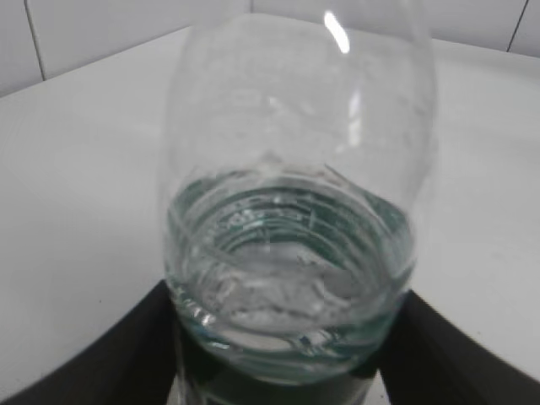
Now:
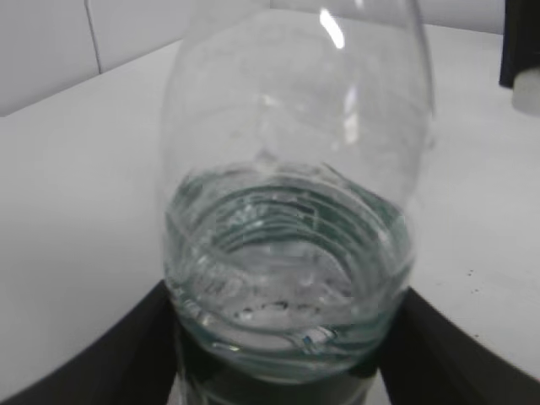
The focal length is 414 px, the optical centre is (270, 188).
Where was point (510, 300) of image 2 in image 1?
hidden
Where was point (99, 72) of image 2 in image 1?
[43, 78]
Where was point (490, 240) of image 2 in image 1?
[436, 292]
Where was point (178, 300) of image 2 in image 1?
on the gripper
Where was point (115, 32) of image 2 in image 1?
[59, 36]
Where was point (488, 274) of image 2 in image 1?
hidden
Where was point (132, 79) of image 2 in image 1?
[75, 88]
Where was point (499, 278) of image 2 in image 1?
hidden
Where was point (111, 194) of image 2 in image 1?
[13, 227]
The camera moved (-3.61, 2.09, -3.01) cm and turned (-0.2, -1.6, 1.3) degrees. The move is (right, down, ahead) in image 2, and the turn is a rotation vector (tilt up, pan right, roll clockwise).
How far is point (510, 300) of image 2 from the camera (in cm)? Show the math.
Match in image 1: hidden, so can't triangulate
Estimated depth ≈ 21.2 cm
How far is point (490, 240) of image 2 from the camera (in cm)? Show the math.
Match in image 1: (436, 292)
Lens distortion: small
With the camera's turn undone = (436, 292) rotated by (0.2, 1.6, -1.3) degrees = (452, 288)
Shift in y = 288 - 240 = 48 px
Pixels from centre = 288 - 188 = 100 px
Depth = (focal length · move down - pixels from centre · move ahead) / shift = (414 · 2.09 - 100 · (-3.01)) / 48 = (865.26 - (-301)) / 48 = 1166.26 / 48 = 24.3 cm
